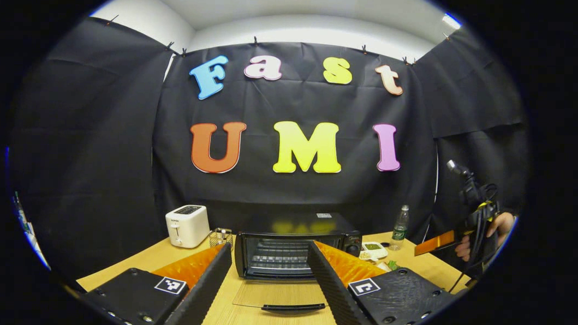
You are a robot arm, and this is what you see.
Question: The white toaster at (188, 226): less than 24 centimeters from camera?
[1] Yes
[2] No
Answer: [2] No

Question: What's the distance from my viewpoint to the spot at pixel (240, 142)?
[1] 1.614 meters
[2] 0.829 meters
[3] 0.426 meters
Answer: [2] 0.829 meters

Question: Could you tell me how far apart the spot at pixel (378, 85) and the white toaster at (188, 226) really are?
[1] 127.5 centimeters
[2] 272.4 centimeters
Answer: [1] 127.5 centimeters

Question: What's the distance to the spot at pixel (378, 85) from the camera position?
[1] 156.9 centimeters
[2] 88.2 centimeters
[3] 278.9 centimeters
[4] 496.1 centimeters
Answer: [2] 88.2 centimeters

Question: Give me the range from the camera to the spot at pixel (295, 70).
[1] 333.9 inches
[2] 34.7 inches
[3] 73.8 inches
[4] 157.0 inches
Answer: [2] 34.7 inches

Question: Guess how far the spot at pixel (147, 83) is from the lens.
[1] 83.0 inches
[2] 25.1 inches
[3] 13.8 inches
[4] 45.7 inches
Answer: [2] 25.1 inches

